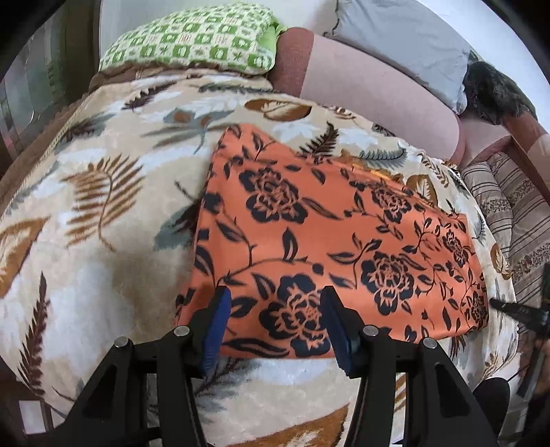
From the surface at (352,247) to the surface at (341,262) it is 2.7cm.
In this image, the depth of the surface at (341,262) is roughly 19.9cm.
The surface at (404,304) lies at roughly 19.2cm from the camera.
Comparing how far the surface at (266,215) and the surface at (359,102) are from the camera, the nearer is the surface at (266,215).
